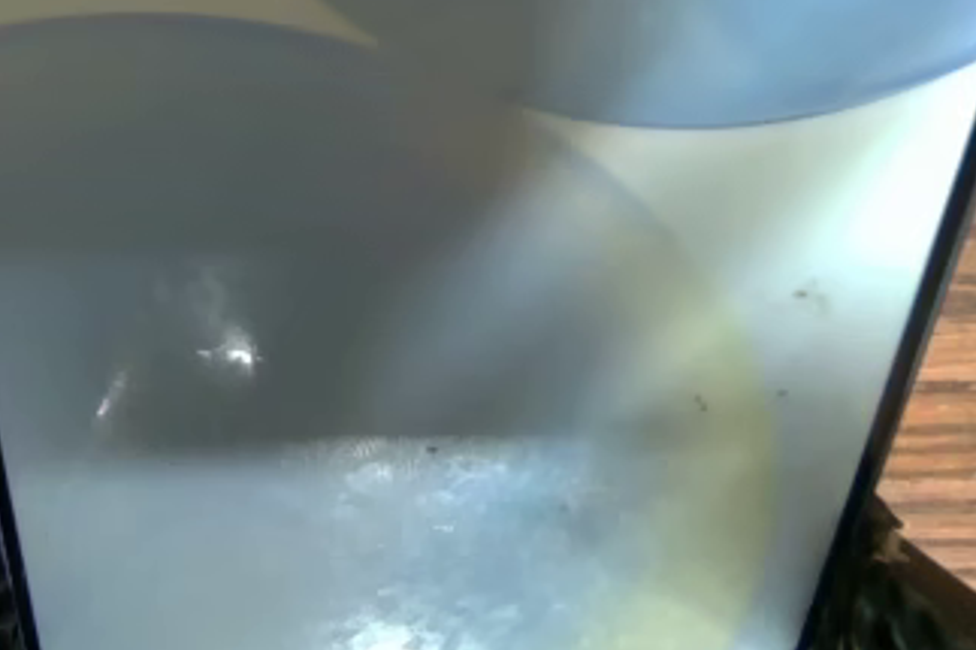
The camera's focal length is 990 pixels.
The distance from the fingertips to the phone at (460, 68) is 54 mm.
